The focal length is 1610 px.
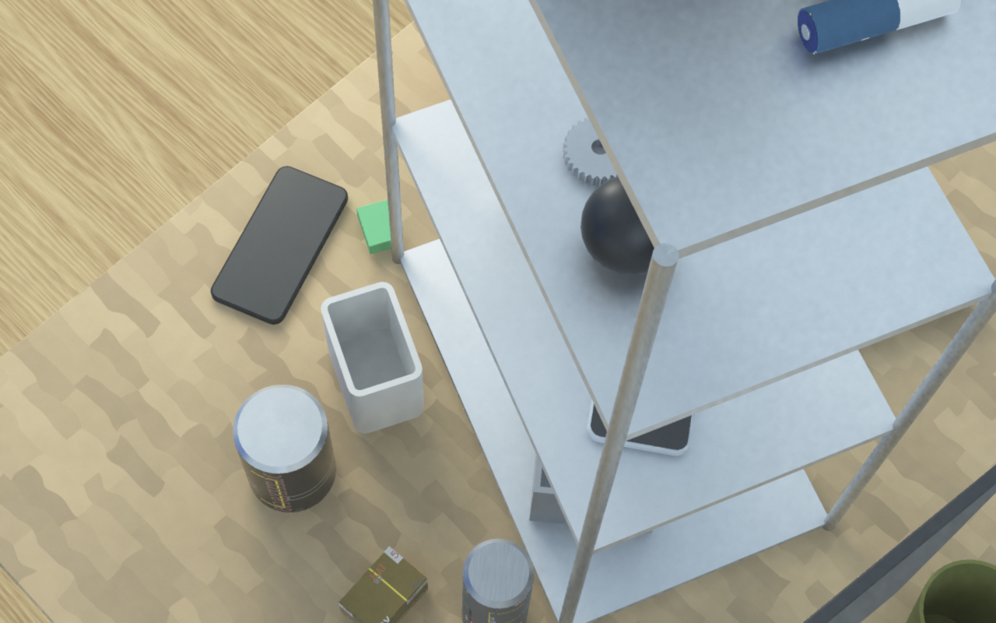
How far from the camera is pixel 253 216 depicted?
1.445 metres

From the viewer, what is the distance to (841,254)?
932 mm

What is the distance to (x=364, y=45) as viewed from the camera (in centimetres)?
254.7

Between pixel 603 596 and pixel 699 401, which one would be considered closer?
pixel 699 401

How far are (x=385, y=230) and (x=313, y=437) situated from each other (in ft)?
0.831

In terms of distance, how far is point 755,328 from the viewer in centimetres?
91.1

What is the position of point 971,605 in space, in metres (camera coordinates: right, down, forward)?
(0.377, 0.234, 1.280)

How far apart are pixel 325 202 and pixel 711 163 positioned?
801 millimetres

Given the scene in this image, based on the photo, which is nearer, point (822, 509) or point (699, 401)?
point (699, 401)

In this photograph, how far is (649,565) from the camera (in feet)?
4.332

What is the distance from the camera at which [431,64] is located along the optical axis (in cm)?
152.7

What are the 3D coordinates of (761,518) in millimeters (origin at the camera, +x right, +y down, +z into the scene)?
(220, 172, 1340)

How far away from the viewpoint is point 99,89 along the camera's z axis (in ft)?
8.206

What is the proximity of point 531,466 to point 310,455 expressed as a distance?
205 mm

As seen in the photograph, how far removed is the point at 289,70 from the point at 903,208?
1.708 m

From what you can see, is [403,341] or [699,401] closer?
[699,401]

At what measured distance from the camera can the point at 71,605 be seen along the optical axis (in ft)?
4.278
